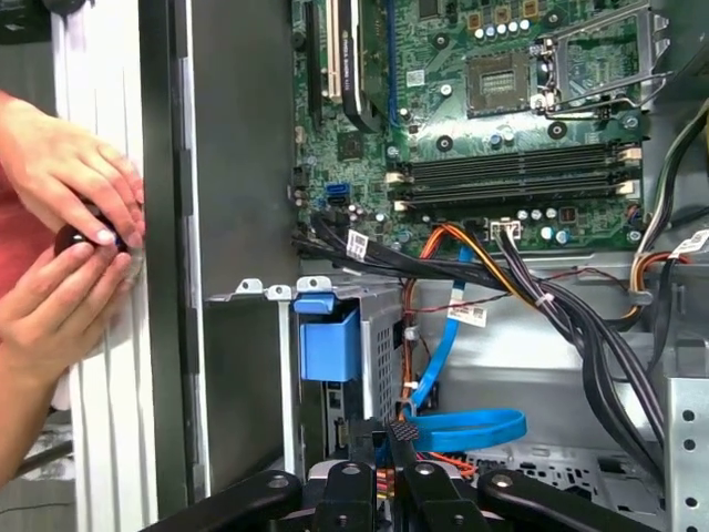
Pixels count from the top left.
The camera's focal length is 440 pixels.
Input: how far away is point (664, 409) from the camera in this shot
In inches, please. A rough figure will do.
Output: Its depth is about 6 in.
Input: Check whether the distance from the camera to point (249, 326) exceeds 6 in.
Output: Yes.
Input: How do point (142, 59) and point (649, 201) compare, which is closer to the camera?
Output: Point (142, 59) is closer to the camera.
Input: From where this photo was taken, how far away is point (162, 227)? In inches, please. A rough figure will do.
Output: Point (162, 227) sits about 8 in away.
